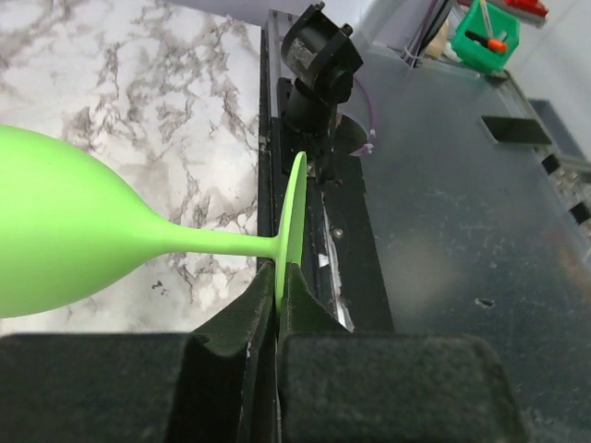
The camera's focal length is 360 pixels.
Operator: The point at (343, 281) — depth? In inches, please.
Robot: 15.5 inches
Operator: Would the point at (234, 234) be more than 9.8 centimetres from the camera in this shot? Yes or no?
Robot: yes
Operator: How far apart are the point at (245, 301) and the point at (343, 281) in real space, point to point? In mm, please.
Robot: 302 millimetres
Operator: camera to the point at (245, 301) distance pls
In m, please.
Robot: 0.101 metres
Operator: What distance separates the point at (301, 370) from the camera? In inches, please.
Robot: 1.2 inches
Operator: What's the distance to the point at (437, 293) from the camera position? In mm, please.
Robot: 424 millimetres
